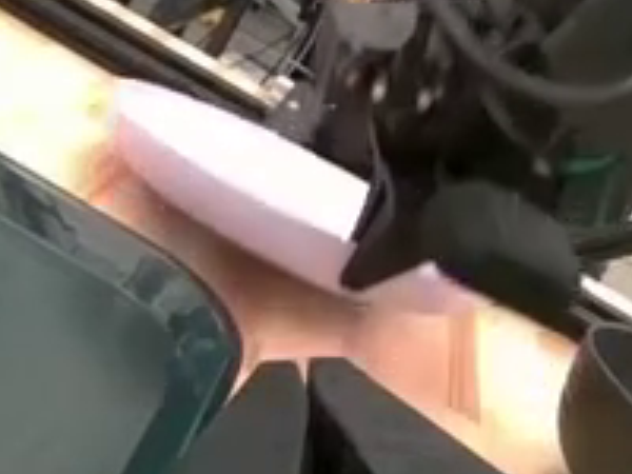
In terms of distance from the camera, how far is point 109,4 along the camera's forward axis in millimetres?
865

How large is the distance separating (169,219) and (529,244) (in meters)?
0.260

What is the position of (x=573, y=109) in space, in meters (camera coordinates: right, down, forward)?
(0.085, -0.043, 0.353)

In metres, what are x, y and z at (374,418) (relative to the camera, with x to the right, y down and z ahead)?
(0.005, 0.016, 0.089)

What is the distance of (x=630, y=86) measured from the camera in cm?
34.3

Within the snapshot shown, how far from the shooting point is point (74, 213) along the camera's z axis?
1.594 ft

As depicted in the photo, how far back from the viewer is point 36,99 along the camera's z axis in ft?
2.110

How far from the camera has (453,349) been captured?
25.47 inches

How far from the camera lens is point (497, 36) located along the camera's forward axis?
1.255ft

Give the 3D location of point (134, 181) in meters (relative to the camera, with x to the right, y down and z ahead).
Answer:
(-0.110, -0.033, 0.608)

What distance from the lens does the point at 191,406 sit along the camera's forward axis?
0.416 m

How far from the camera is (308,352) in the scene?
538mm

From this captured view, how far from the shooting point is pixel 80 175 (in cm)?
57.9

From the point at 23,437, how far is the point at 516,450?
1.001ft

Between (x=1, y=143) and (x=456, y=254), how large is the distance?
29.2cm

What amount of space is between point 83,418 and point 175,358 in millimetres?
75
